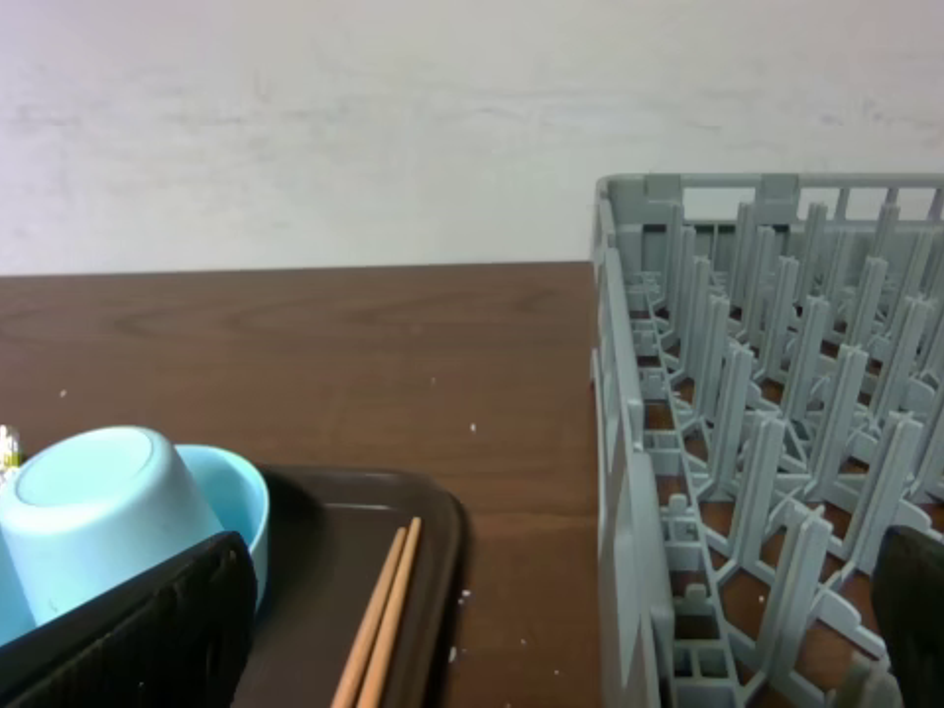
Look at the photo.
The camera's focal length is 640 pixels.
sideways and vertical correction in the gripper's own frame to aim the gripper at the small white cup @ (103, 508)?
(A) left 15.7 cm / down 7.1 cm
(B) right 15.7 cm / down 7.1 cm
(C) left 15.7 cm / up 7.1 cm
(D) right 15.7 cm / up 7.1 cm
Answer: A
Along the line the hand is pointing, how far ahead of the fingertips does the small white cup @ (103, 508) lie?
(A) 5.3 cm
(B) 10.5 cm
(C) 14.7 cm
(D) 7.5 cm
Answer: B
